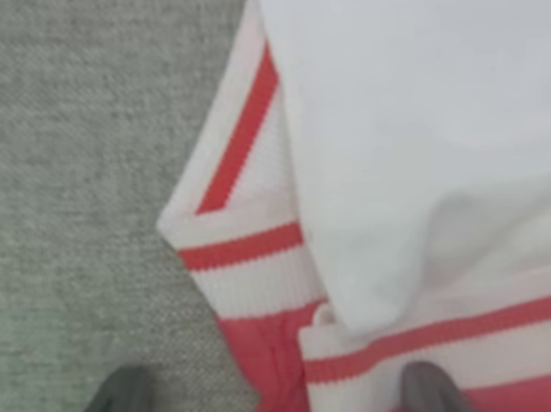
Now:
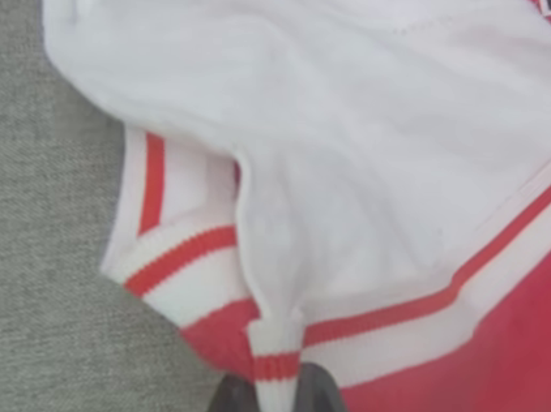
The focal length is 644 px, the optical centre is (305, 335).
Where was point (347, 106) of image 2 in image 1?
out of view
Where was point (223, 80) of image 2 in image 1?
out of view
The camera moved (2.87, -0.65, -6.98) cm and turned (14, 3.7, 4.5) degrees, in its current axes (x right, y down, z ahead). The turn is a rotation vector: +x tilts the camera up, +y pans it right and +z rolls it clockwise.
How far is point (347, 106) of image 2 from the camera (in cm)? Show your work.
In image 1: out of view, so can't triangulate
Estimated depth ≈ 14.8 cm
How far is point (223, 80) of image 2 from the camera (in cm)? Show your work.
In image 1: out of view, so can't triangulate
Estimated depth ≈ 13.6 cm
